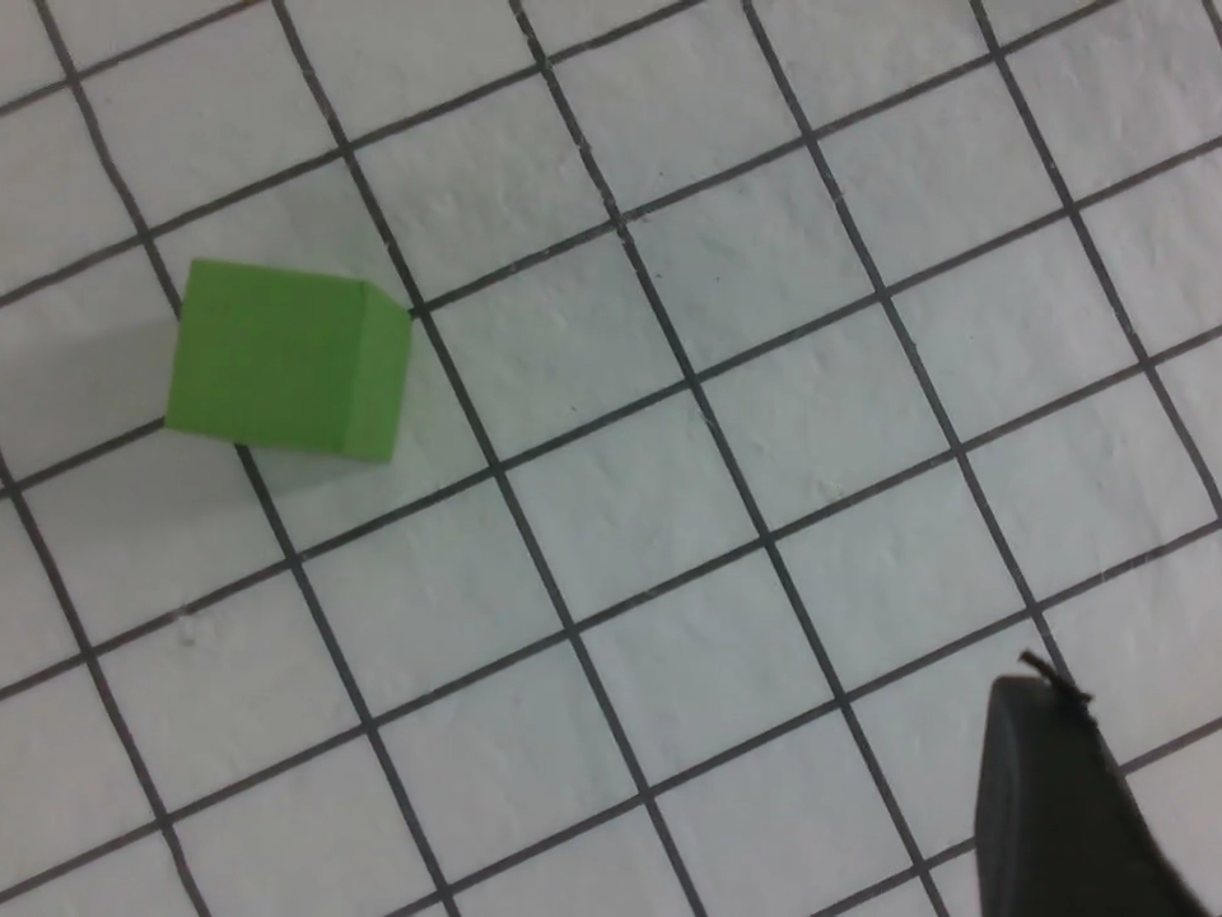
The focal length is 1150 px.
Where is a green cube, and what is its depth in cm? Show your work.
Pixel: (292, 339)
Opposite edges: (179, 343), (404, 377)
Span in pixels = sqrt((404 - 179)^2 + (377 - 343)^2) = 228 px
Real span: about 4.5 cm
Distance = focal length * real span / span in pixels = 1150 * 4.5 / 228 = 22.7 cm
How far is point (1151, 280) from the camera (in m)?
0.270
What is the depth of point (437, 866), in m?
0.247
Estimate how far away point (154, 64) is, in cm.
26.3
